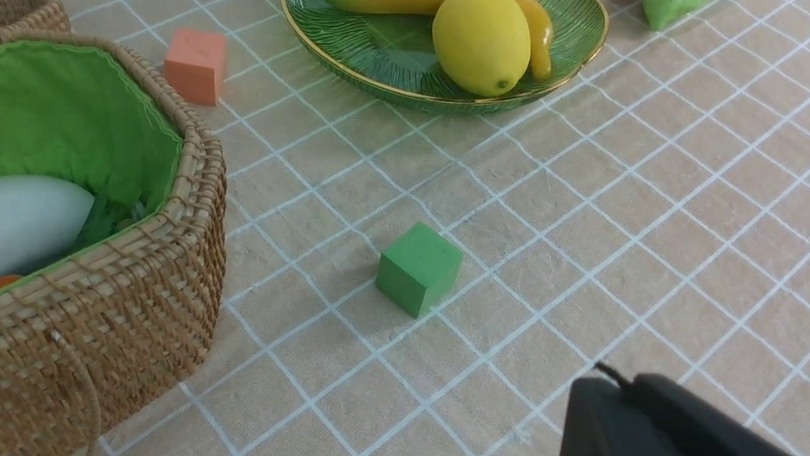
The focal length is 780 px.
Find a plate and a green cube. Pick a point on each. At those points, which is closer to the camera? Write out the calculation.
Plate: at (374, 47), depth ≈ 62.1 cm
Green cube: at (420, 259), depth ≈ 46.0 cm
Depths: 46.0 < 62.1
Answer: green cube
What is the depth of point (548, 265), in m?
0.517
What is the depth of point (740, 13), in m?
0.719
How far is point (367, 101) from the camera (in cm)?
60.1
